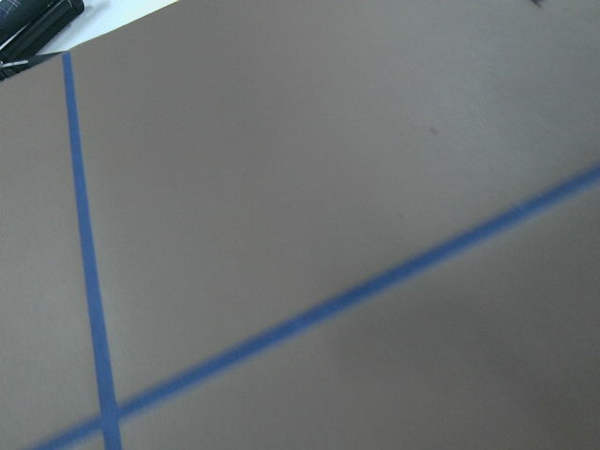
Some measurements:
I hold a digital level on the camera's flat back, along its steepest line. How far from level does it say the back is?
approx. 34 deg

